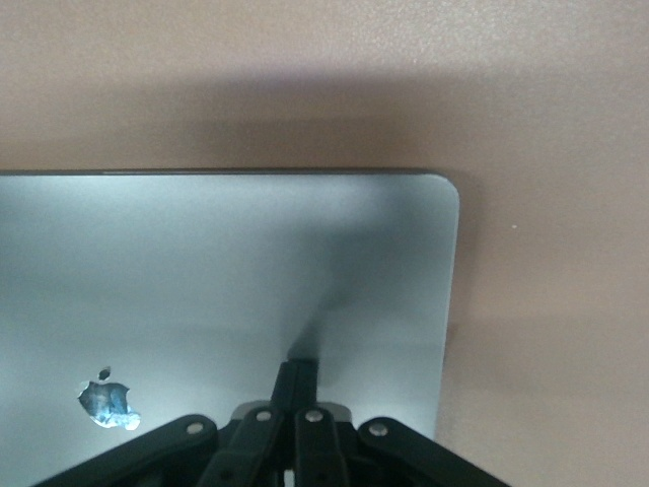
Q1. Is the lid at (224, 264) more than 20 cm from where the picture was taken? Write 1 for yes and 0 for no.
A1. 0

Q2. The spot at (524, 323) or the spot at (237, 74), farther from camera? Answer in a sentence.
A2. Of the two, the spot at (524, 323) and the spot at (237, 74), the farther is the spot at (524, 323).

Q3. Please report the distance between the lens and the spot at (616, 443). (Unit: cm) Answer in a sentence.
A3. Along the camera's viewing axis, the spot at (616, 443) is 16.7 cm out.

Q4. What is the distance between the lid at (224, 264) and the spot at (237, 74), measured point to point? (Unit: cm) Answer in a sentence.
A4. The vector from the lid at (224, 264) to the spot at (237, 74) has a length of 6.6 cm.

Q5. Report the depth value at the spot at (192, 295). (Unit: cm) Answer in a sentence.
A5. The range from the camera to the spot at (192, 295) is 15.4 cm.

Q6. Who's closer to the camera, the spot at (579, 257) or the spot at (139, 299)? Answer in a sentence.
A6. Checking the spot at (579, 257) against the spot at (139, 299), the one with less depth is the spot at (579, 257).

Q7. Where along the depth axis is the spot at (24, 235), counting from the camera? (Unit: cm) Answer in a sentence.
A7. From the viewpoint of this photo, the spot at (24, 235) is 15.2 cm away.

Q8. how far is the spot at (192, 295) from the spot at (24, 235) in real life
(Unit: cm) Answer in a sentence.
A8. The direct distance between the spot at (24, 235) and the spot at (192, 295) works out to 6.9 cm.

